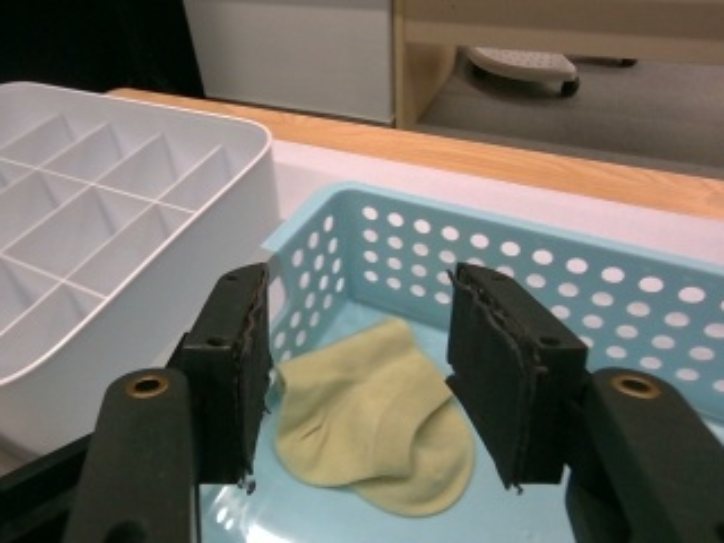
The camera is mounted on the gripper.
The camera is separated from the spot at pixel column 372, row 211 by 11 inches.
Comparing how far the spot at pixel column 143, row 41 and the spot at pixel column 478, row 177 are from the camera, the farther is the spot at pixel column 143, row 41.
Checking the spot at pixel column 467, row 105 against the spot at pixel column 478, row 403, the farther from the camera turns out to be the spot at pixel column 467, row 105.
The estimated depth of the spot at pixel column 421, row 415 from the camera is 9 inches.
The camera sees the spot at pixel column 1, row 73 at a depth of 43 inches.
